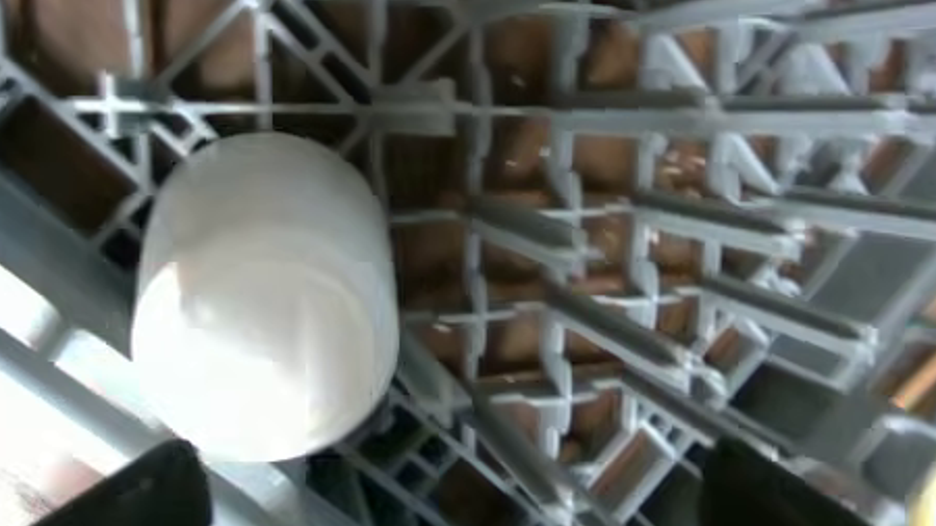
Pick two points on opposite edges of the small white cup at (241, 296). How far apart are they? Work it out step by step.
Real size ~ 5.8 cm
Edges: (136, 296), (396, 296)
Size in the image = 396 - 136 = 260 px
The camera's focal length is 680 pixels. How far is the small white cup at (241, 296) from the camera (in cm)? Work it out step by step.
Distance from the camera = focal length * real size / size in the image = 680 * 5.8 / 260 = 15.2 cm
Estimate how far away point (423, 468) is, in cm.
26.1
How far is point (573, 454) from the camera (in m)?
0.294
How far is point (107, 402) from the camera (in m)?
0.153
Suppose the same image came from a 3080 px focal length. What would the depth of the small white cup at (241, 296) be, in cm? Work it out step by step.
Distance from the camera = focal length * real size / size in the image = 3080 * 5.8 / 260 = 68.7 cm
